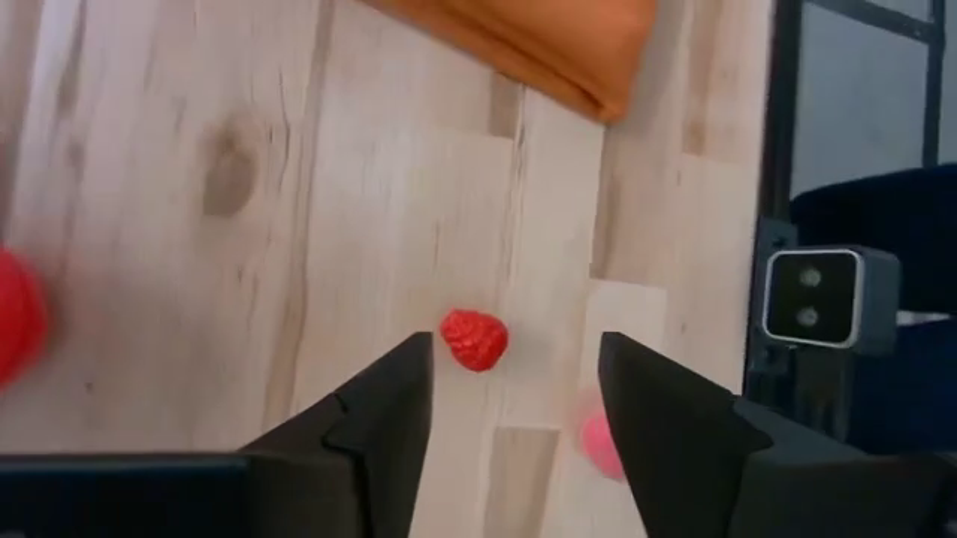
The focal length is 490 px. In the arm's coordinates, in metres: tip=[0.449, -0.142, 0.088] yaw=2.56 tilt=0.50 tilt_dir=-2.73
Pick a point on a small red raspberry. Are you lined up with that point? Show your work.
Small red raspberry: pixel (474, 339)
Spot straight below the gripper: (445, 334)
Offset right in the picture ≈ 0.011 m
Offset up in the picture ≈ -0.001 m
Picture right, in the arm's axes = (cos(yaw), sin(yaw)) = (cos(2.56), sin(2.56)) = (-0.836, 0.549)
Picture up, in the arm's axes = (-sin(yaw), cos(yaw)) = (-0.549, -0.836)
Move = offset right · picture right + offset up · picture up = 0.011 · (-0.836, 0.549) + (-0.001) · (-0.549, -0.836) = (-0.009, 0.007) m
Goal = tip + move = (0.449, -0.142) + (-0.009, 0.007) = (0.440, -0.135) m
Length of the move = √((-0.009)² + 0.007²) = 0.011 m
Lined up (within 0.02 m)? 0.011 < 0.02, so yes
